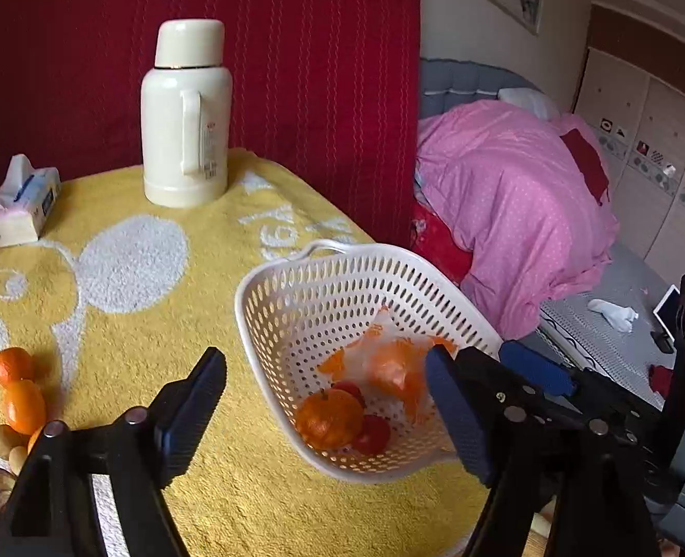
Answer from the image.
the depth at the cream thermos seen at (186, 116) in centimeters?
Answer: 27.5
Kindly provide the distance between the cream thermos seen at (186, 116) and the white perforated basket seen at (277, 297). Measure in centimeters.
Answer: 22.2
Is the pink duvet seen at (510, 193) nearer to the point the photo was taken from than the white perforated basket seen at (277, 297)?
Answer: No.
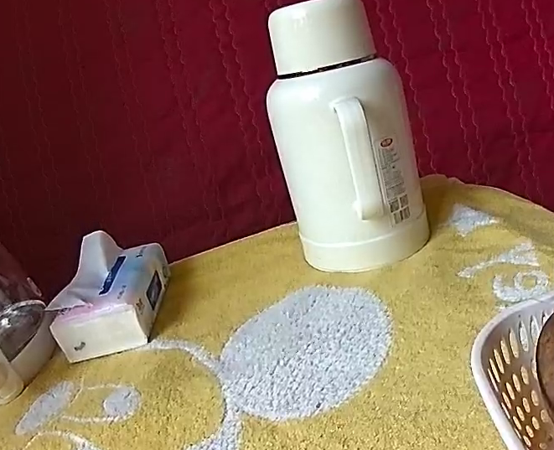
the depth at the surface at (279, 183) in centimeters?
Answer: 96.8
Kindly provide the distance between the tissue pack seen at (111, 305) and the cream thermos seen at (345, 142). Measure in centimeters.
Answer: 24.3
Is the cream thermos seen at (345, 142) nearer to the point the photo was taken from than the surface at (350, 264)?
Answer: Yes.
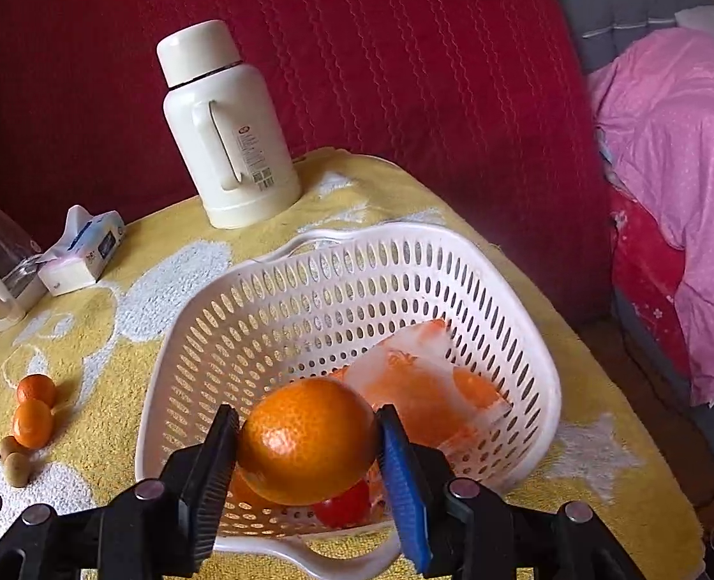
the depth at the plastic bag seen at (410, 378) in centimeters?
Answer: 16.2
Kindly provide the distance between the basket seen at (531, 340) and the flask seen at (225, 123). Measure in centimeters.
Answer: 36.3
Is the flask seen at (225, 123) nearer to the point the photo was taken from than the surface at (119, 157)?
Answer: Yes.
